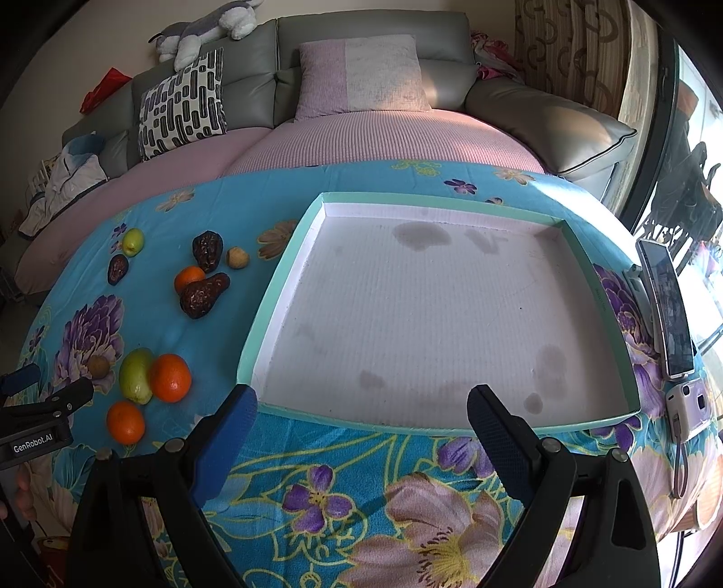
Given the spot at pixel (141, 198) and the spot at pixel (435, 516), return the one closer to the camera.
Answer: the spot at pixel (435, 516)
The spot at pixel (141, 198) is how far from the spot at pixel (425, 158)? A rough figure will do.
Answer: 66 centimetres
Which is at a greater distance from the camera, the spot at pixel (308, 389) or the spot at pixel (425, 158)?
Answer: the spot at pixel (425, 158)
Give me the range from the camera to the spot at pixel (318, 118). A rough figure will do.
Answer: 65 centimetres
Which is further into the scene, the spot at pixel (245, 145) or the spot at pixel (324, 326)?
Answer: the spot at pixel (245, 145)
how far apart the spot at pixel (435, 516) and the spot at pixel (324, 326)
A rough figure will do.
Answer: 16 centimetres
